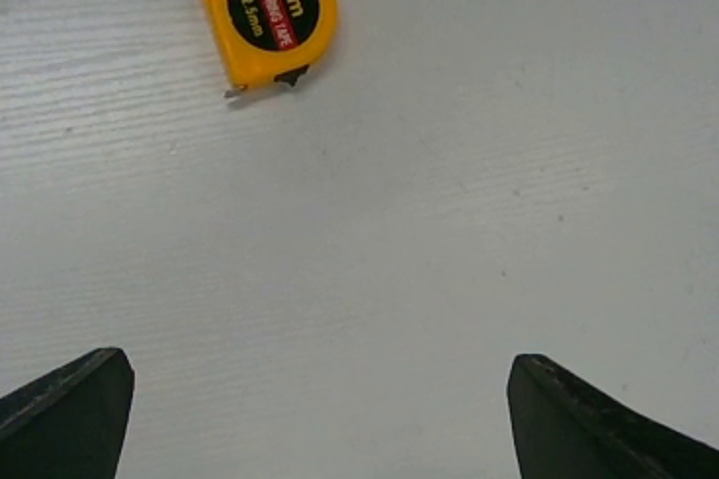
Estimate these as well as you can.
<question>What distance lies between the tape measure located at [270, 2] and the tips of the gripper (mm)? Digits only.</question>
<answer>226</answer>
